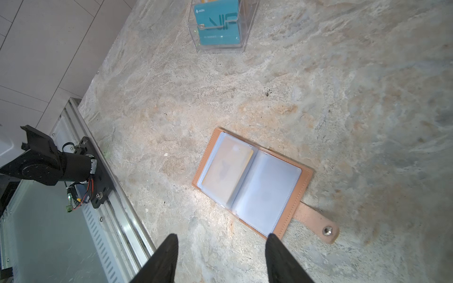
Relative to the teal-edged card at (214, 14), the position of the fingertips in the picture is lower.
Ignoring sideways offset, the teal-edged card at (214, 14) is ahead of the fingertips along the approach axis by 28.1 cm.
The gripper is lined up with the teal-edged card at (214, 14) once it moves 0.2 cm to the left and 16.3 cm up.
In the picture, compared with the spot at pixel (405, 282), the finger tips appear higher.
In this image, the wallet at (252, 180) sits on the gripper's right.
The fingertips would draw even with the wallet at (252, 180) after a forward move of 12.9 cm.
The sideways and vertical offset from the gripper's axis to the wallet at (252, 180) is 5.2 cm to the right and 5.1 cm down.
